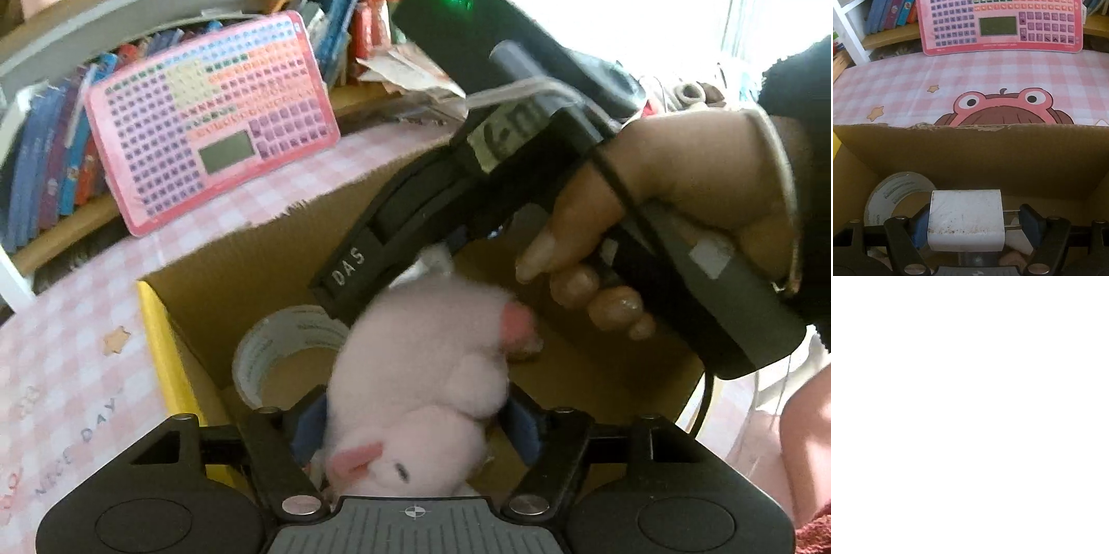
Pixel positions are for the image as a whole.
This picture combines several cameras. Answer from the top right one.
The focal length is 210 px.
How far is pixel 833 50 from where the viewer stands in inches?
19.51

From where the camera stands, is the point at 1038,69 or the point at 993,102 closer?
the point at 993,102

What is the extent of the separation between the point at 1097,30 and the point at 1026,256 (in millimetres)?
405

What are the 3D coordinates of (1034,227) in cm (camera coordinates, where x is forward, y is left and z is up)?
(9.1, -3.1, -4.3)

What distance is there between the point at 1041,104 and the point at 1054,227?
0.225m

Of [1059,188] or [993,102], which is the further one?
[993,102]

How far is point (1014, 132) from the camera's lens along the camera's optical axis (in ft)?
0.399

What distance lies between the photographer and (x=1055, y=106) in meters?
0.271

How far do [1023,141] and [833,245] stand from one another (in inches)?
4.54

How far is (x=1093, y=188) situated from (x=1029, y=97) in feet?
0.555

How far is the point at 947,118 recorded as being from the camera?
0.968ft

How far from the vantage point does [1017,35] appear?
13.82 inches

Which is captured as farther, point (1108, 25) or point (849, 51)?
point (849, 51)

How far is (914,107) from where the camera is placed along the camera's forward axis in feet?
1.066

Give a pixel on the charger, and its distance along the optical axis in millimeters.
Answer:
[965, 221], 114 millimeters

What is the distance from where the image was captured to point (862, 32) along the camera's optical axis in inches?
18.70

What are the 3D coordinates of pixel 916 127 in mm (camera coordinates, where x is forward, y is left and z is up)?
(138, 36, 8)

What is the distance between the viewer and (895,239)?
0.070 meters
